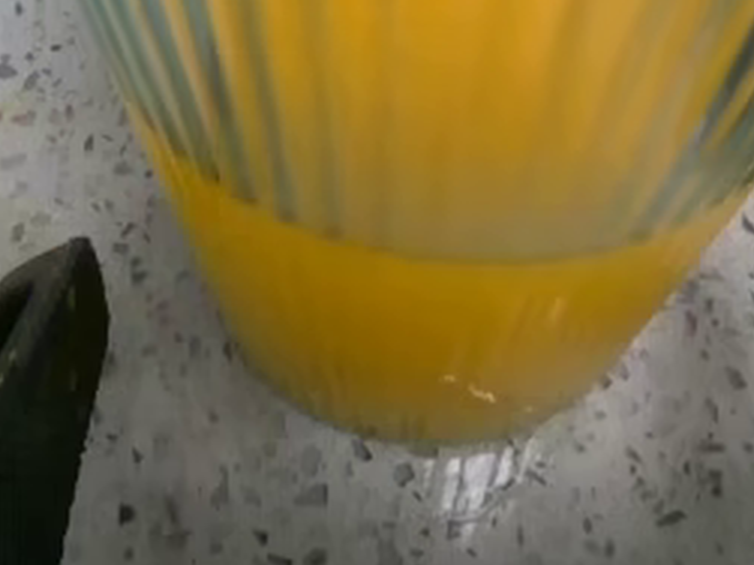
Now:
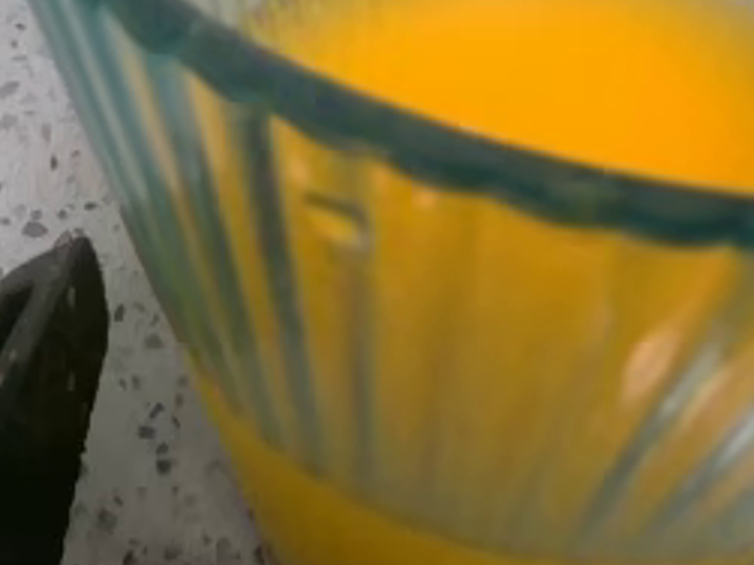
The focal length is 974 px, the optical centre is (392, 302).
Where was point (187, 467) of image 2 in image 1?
[159, 276]
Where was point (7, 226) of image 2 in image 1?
out of view
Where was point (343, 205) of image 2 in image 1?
out of view
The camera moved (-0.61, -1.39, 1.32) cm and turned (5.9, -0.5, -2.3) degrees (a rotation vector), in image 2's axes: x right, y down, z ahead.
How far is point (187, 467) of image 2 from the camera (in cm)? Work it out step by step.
In image 1: (159, 276)
Lens distortion: small
With the camera's turn undone = (159, 276) rotated by (-5.9, 0.5, 2.3) degrees = (167, 367)
Parallax in y = 367 - 467 = -100 px
Pixels from centre = 367 - 302 = 65 px
Depth = (focal length · move down - pixels from centre · move ahead) / parallax = (974 · (-1.39) - 65 · 1.32) / (-100) = (-1353.86 - 85.8) / (-100) = -1439.66 / (-100) = 14.4 cm
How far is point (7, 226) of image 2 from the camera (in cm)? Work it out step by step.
In image 1: out of view, so can't triangulate
Depth ≈ 16.5 cm
